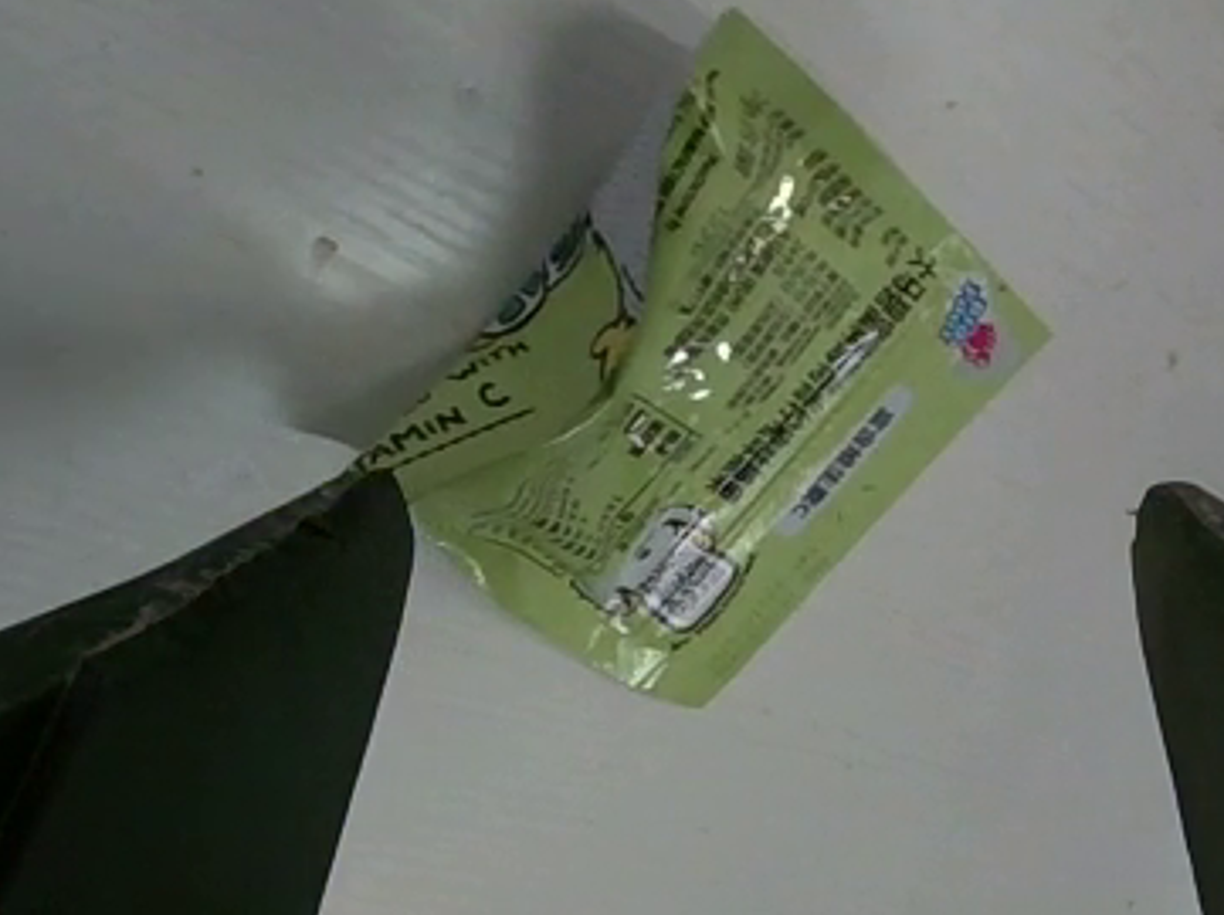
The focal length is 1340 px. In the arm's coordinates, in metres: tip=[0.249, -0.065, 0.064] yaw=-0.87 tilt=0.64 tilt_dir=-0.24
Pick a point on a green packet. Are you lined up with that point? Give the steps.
Green packet: at (652, 465)
Where the gripper would land if lowered vertically: (644, 379)
Offset right in the image: about 0.002 m
Offset up in the image: about -0.018 m
Image right, in the arm's axes = (cos(yaw), sin(yaw)) = (cos(-0.87), sin(-0.87)) = (0.645, -0.764)
Image up, in the arm's axes = (-sin(yaw), cos(yaw)) = (0.764, 0.645)
Move = offset right * image right + offset up * image up = 0.002 * (0.645, -0.764) + (-0.018) * (0.764, 0.645) = (-0.012, -0.013) m
Goal = tip + move = (0.249, -0.065) + (-0.012, -0.013) = (0.237, -0.078) m
Distance to move = sqrt((-0.012)^2 + (-0.013)^2) = 0.018 m
Lined up (within 0.02 m)? 0.018 < 0.02, so yes
